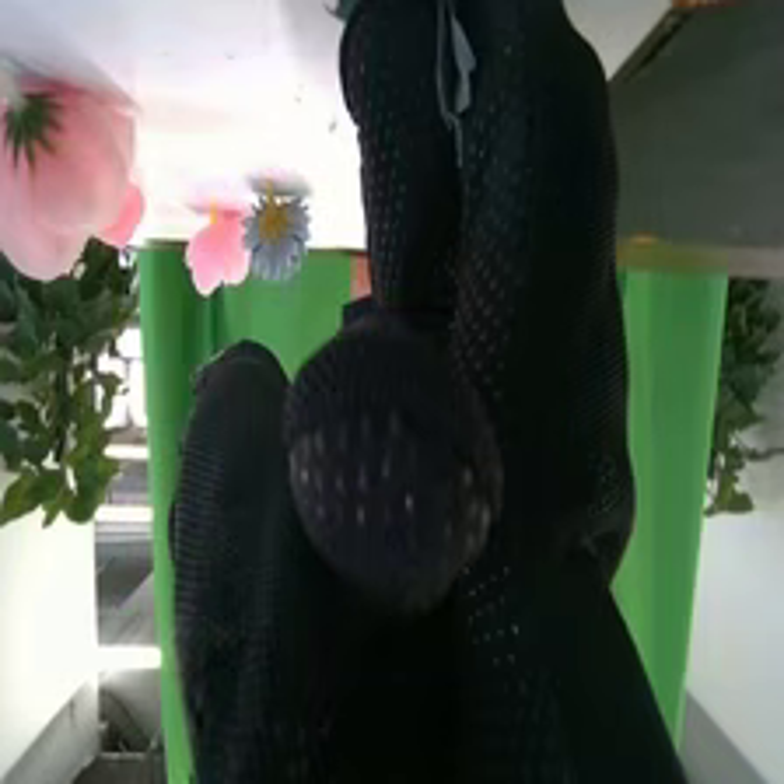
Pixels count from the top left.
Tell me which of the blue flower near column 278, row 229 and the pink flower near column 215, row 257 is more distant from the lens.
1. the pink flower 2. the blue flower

1

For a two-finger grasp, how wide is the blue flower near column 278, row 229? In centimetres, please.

3.0 cm

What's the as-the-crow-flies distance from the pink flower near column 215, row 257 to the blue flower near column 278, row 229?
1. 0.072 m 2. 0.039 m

1

